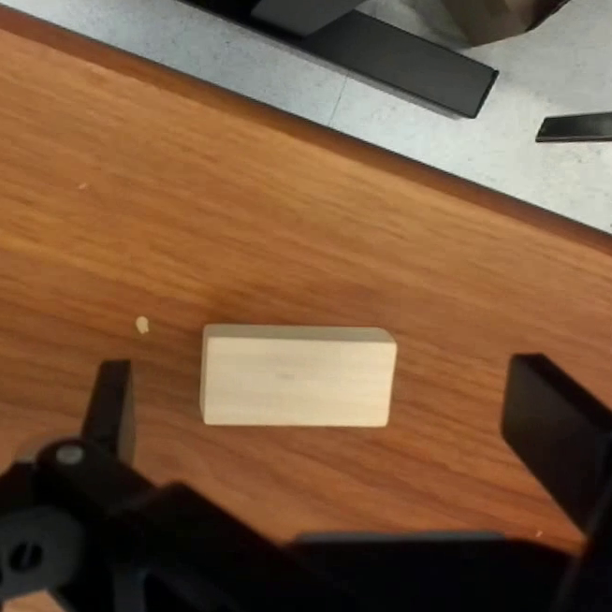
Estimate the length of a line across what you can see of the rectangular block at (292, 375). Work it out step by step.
Actual size ≈ 5.7 cm
Endpoints: (200, 374), (393, 378)
Size in pixels = √((393 − 200)² + (378 − 374)²) = 193 px
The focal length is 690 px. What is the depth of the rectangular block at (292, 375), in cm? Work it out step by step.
Depth = focal length × actual size / size in pixels = 690 × 5.7 / 193 = 20.4 cm
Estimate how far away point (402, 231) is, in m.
0.222
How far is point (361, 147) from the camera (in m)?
0.220
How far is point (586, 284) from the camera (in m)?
0.231
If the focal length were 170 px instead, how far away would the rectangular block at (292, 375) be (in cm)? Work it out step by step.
Depth = focal length × actual size / size in pixels = 170 × 5.7 / 193 = 5.0 cm
